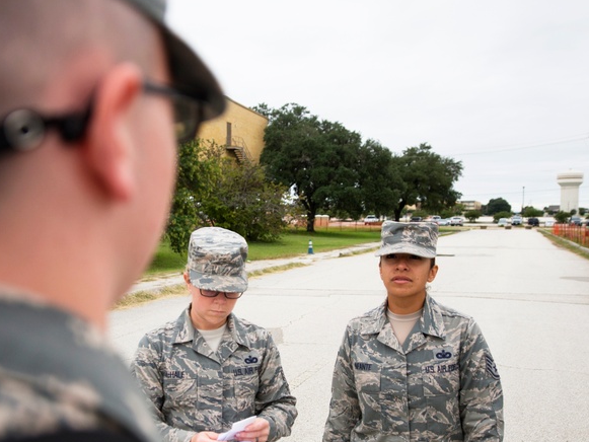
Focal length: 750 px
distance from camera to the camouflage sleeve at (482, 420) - 6 feet.
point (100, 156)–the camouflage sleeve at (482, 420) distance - 4 feet.
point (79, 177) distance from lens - 3 feet.
